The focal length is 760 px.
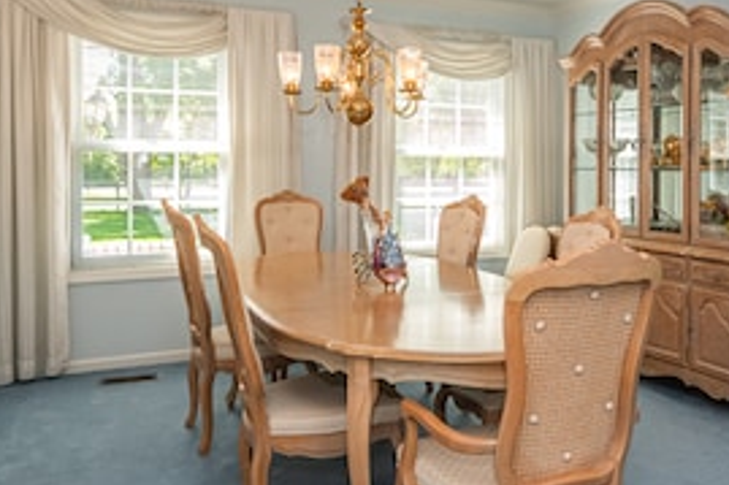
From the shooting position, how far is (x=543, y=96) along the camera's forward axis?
568 centimetres

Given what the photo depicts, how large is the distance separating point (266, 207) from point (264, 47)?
1.13 m

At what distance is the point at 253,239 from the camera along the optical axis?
512 cm

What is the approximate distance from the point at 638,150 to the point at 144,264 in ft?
10.4

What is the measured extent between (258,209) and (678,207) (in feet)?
7.91

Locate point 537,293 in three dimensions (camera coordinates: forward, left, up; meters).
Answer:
(1.70, -0.40, -0.11)

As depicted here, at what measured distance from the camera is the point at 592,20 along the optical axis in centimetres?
531

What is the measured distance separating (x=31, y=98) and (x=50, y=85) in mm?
128

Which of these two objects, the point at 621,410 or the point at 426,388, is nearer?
the point at 621,410

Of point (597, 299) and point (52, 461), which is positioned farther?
point (52, 461)

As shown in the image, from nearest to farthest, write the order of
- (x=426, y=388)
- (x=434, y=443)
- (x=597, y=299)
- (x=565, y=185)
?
(x=597, y=299)
(x=434, y=443)
(x=426, y=388)
(x=565, y=185)

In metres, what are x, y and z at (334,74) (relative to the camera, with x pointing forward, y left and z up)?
(3.40, 0.11, 0.75)

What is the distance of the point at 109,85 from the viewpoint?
4.97 m

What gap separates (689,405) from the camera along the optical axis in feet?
13.0

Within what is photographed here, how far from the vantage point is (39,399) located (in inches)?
179

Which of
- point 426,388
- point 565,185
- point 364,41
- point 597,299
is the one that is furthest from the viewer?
point 565,185

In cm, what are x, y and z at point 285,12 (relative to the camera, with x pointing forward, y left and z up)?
(508, 49, 154)

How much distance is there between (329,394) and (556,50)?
3.94 metres

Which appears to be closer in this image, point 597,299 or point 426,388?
point 597,299

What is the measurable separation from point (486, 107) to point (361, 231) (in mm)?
2620

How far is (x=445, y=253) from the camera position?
422 cm

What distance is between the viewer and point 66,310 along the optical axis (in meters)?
4.96

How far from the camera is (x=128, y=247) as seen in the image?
5145 mm
